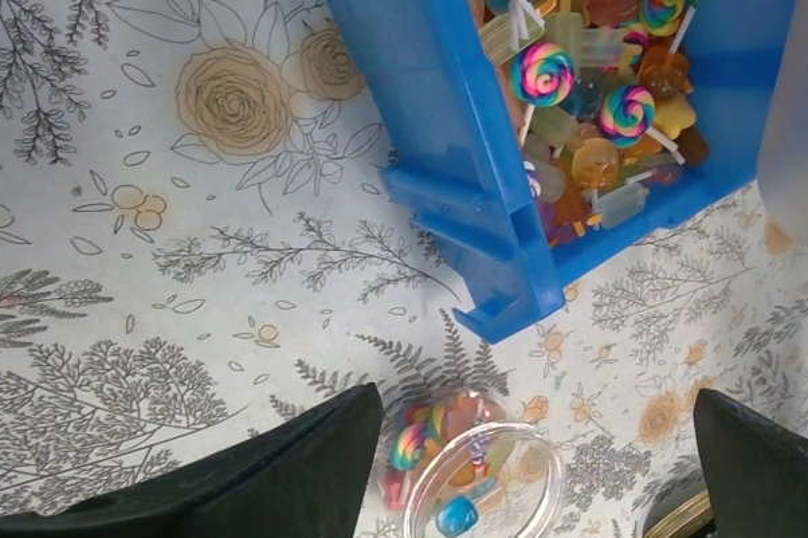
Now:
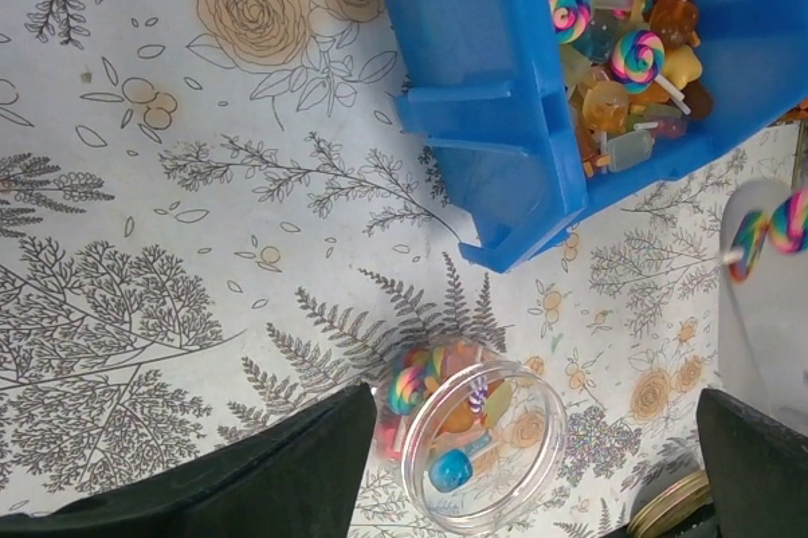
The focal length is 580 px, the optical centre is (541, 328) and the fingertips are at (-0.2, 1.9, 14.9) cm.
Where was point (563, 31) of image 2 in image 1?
[546, 96]
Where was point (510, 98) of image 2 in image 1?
[481, 212]
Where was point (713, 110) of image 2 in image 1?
[709, 155]
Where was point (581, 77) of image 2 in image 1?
[568, 137]
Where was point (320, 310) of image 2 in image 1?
[320, 378]
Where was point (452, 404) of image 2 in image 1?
[453, 462]
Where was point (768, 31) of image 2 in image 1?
[761, 84]
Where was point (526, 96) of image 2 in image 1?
[495, 213]
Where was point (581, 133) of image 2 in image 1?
[568, 199]
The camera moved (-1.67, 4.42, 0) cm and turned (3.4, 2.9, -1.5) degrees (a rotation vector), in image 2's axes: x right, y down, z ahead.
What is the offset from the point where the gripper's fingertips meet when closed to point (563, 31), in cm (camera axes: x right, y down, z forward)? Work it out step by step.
In image 1: (546, 96)
Lens distortion: small
Corrected for the turn = (546, 96) rotated by (-3.4, -2.9, 1.5) degrees = (522, 135)
Disparity in y = 135 - 31 = 104 px
Pixels from centre = 135 - 328 = -193 px
Depth = (focal length × move down - pixels from centre × move ahead) / disparity = (580 × 4.42 - (-193) × 0) / 104 = (2563.6 - 0) / 104 = 2563.6 / 104 = 24.6 cm
Right of the camera = (x - centre x) × depth / focal length = (563 - 541) × 24.6 / 580 = 0.9 cm
Down from the camera = (y - centre y) × depth / focal length = (31 - 328) × 24.6 / 580 = -12.6 cm
From the fingertips = (right, down, depth) - fingertips = (0.9, -12.6, 24.6) - (-0.2, 1.9, 14.9) = (1.1, -14.5, 9.7) cm
Would closing now pinch that exact spot? no
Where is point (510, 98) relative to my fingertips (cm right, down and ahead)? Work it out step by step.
In image 1: (481, 212)
Lens distortion: small
Corrected for the turn = (481, 212) rotated by (-3.4, -2.9, 1.5) degrees = (455, 245)
Disparity in y = 245 - 98 = 147 px
Pixels from centre = 245 - 328 = -83 px
Depth = (focal length × move down - pixels from centre × move ahead) / disparity = (580 × 4.42 - (-83) × 0) / 147 = (2563.6 - 0) / 147 = 2563.6 / 147 = 17.4 cm
Right of the camera = (x - centre x) × depth / focal length = (510 - 541) × 17.4 / 580 = -0.9 cm
Down from the camera = (y - centre y) × depth / focal length = (98 - 328) × 17.4 / 580 = -6.9 cm
From the fingertips = (right, down, depth) - fingertips = (-0.9, -6.9, 17.4) - (-0.2, 1.9, 14.9) = (-0.7, -8.8, 2.5) cm
Would closing now pinch that exact spot? no
